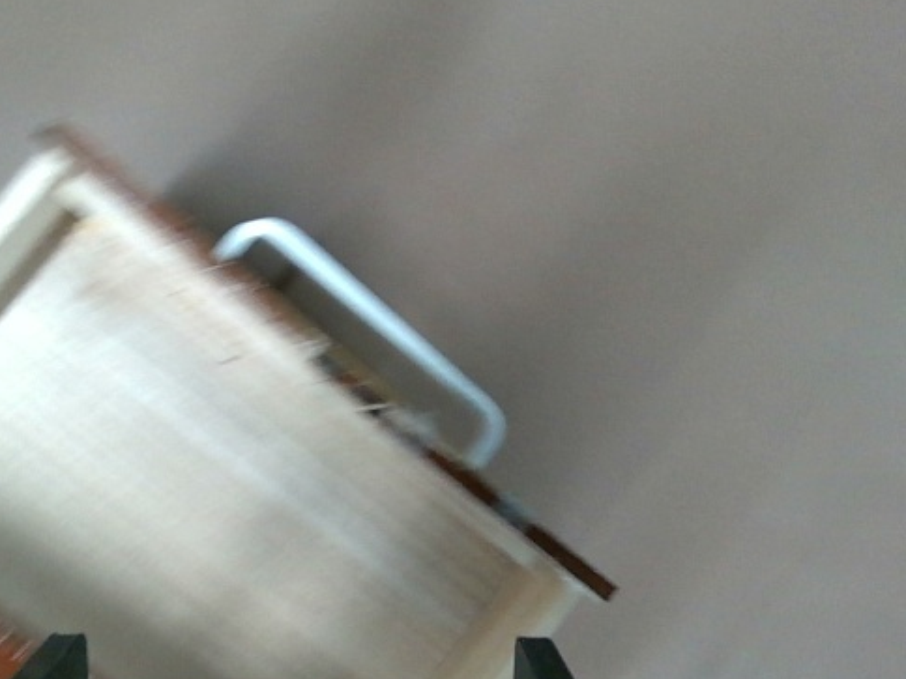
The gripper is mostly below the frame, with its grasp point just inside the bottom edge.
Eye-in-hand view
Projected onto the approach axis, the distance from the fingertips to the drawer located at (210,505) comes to 20.3 cm.
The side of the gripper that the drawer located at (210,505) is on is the left.
